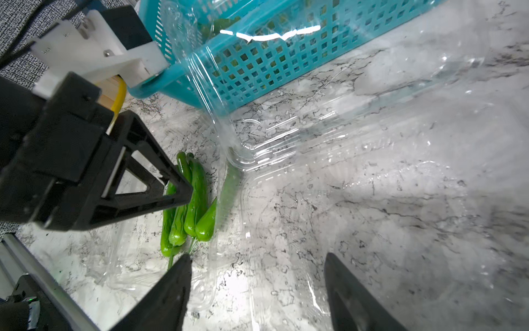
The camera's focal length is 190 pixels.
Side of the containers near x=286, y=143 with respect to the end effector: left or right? right
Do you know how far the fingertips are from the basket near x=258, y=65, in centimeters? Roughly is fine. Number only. 18
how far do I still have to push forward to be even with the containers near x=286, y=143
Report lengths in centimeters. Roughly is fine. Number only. 14
